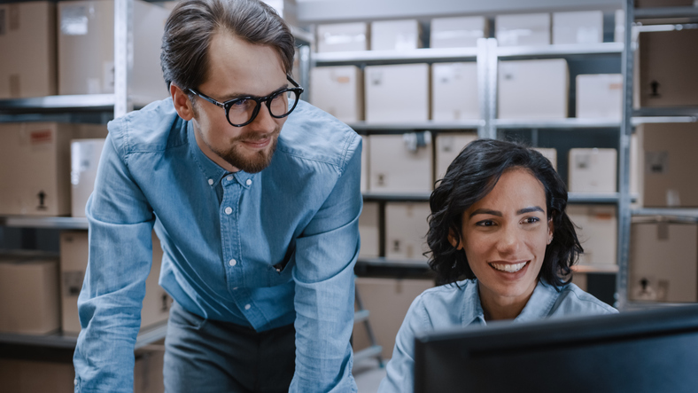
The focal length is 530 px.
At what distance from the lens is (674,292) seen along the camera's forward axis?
7.54 feet

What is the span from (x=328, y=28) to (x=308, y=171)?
8.15ft

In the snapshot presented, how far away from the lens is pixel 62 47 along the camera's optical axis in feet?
6.36

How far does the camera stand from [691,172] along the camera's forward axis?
224 cm

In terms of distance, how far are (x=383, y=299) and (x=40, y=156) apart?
6.41ft

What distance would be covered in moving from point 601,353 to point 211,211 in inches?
30.8

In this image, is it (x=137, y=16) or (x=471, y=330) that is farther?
(x=137, y=16)

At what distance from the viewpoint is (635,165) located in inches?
113

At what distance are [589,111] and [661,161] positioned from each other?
0.70m

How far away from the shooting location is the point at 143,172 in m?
0.96

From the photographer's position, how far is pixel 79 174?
6.28ft

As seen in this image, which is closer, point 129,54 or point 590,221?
point 129,54

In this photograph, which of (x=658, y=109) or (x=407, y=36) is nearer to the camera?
(x=658, y=109)

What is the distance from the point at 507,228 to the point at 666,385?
57cm

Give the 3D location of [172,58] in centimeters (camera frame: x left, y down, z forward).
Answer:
(30, -24, 90)

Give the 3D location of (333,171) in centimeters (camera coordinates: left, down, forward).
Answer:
(3, -5, 97)

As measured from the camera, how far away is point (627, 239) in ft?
7.47

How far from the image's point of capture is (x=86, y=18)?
1894 mm

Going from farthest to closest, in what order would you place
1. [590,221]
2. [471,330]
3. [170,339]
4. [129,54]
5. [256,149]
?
1. [590,221]
2. [129,54]
3. [170,339]
4. [256,149]
5. [471,330]

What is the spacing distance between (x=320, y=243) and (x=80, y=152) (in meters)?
1.32

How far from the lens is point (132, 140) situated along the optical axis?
97 centimetres

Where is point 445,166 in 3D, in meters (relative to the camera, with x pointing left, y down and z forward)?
(-0.55, -0.17, 2.98)

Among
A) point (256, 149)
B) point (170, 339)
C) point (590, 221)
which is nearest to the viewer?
point (256, 149)
